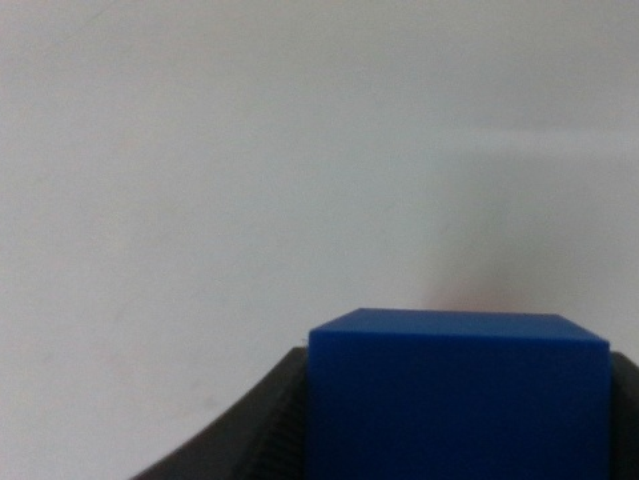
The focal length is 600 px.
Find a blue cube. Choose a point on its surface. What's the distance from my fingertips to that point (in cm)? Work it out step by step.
Where the fingertips would meet: pixel (445, 405), depth ≈ 11.9 cm
Blue cube: pixel (459, 395), depth ≈ 11.1 cm
Forward = object depth − fingertip depth = 11.1 − 11.9 = -0.8 cm
Right of the fingertips ≈ 0.2 cm
Down from the fingertips ≈ -0.4 cm
Total distance = √(forward² + right² + down²) = √((-0.8)² + 0.2² + (-0.4)²) = 0.9 cm
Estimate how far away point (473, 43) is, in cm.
32.1
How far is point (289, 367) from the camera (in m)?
0.109
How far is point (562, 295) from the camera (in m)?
0.299
